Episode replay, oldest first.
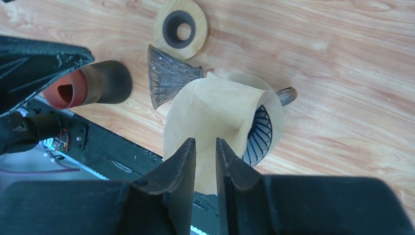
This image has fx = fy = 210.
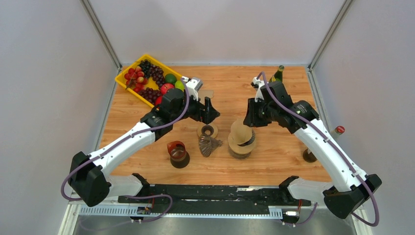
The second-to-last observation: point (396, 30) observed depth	28.0 cm
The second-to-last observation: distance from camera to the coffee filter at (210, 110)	18.0 cm
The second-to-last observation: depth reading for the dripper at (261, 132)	21.6 cm
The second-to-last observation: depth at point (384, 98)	29.9 cm
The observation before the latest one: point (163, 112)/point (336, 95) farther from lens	point (163, 112)
